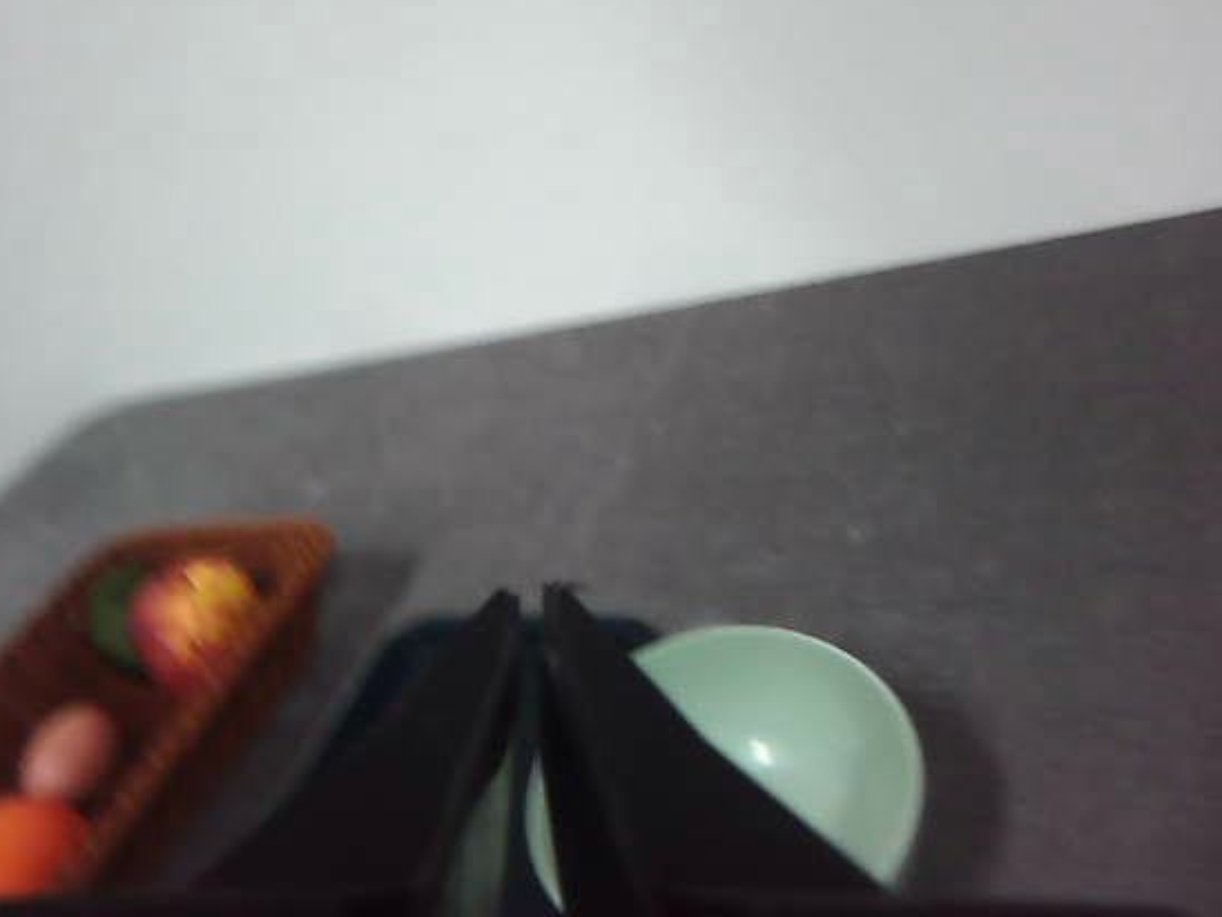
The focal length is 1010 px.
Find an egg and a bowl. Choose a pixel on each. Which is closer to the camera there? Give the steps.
Egg: pixel (70, 750), depth ≈ 51.7 cm
Bowl: pixel (788, 706), depth ≈ 40.1 cm
Depths: 40.1 < 51.7
Closer: bowl
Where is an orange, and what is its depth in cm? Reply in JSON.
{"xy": [10, 844], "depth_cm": 43.9}
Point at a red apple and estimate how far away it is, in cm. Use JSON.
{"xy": [192, 605], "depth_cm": 53.5}
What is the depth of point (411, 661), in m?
0.542
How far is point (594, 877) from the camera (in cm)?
8.3
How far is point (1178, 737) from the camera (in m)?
0.357
